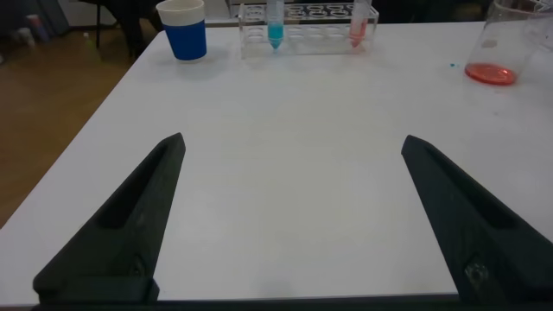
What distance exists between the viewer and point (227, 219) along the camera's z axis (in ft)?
0.860

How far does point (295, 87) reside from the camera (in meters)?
0.431

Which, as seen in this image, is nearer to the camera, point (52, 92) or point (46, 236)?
point (46, 236)

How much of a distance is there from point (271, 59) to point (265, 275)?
1.272 feet

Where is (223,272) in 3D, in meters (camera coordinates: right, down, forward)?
(-0.039, 0.095, 0.226)

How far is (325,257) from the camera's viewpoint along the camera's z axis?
0.234 m

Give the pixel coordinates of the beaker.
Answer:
(500, 43)

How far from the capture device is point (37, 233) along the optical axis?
0.837 feet

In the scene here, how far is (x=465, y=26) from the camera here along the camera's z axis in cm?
60.6

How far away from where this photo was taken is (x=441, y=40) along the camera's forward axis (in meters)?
0.556

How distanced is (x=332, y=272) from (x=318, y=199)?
0.073 meters

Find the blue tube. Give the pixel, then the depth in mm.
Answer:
(276, 21), 472 mm

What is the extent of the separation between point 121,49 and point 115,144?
2.463 m

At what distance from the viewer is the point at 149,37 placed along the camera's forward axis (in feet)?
8.295

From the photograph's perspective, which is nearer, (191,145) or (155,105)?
(191,145)

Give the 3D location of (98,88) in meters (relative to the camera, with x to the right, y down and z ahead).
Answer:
(-1.179, -0.453, 1.890)

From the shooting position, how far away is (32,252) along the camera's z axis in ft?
0.793

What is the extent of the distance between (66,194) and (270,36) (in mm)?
384

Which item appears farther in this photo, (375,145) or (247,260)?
(375,145)
